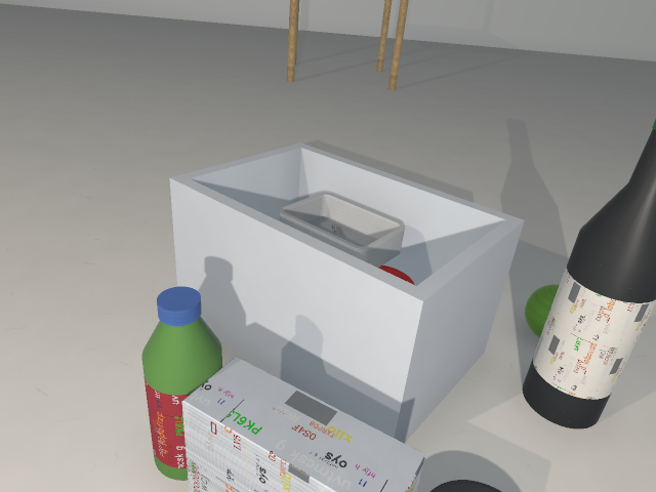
### Tell me how far into the scene the tray at (347,227) sits, measured from the camera.
around 589 millimetres

### The spot at pixel (427,480) closer than 920 millimetres to the lens? Return a boolean.
true

### The spot at pixel (336,227) and the bottle at (176,372): distance?
around 285 millimetres

### How far back from the lens is the bottle at (176,372)?
around 351 millimetres

### Please tell me whether the spot at pixel (335,483) or the spot at pixel (249,277) is farther from the camera.
the spot at pixel (249,277)

### Check whether the distance from the camera to the spot at pixel (311,343) is below 880 millimetres. Return a boolean.
true

### Next, the distance between the spot at pixel (311,343) and the tray at (347,227).
around 179 millimetres

### What distance separates the spot at pixel (639,360) from the camera?
around 589 millimetres

